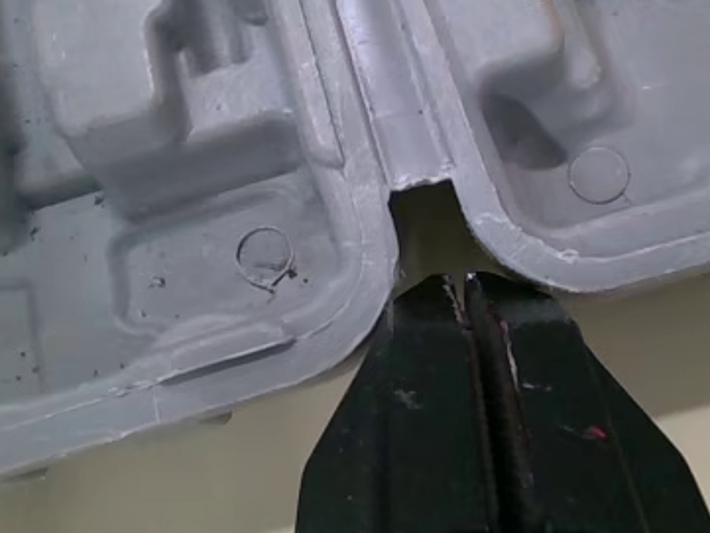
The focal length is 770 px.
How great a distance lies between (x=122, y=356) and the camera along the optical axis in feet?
0.361

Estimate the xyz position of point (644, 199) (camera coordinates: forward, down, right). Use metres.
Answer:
(0.102, -0.009, 0.039)

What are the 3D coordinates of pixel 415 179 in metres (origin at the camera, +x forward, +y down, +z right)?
(0.091, -0.010, 0.007)

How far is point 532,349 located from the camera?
73 mm

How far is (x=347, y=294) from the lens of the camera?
3.43 inches

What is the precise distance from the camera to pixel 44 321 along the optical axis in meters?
0.114

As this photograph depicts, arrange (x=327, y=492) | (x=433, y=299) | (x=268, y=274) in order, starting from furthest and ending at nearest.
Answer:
(x=268, y=274), (x=433, y=299), (x=327, y=492)

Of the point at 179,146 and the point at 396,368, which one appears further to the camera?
the point at 179,146

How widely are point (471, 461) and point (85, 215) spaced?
0.078m

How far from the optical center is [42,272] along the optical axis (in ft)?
0.382

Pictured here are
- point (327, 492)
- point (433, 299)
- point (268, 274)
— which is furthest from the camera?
point (268, 274)

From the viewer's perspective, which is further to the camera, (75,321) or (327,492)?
(75,321)

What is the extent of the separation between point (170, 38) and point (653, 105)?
7.0cm

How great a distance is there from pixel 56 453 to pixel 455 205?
5.5 cm

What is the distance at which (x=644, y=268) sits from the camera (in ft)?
0.272

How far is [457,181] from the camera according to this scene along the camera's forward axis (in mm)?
90

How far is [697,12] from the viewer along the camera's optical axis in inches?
4.30

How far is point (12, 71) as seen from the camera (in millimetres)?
123

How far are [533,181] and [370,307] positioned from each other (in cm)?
3.2

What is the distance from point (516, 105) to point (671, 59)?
0.026 m

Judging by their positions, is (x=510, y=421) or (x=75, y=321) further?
(x=75, y=321)

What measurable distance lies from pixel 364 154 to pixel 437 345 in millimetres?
28

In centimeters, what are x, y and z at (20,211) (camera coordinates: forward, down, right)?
(11.9, -0.8, -5.0)
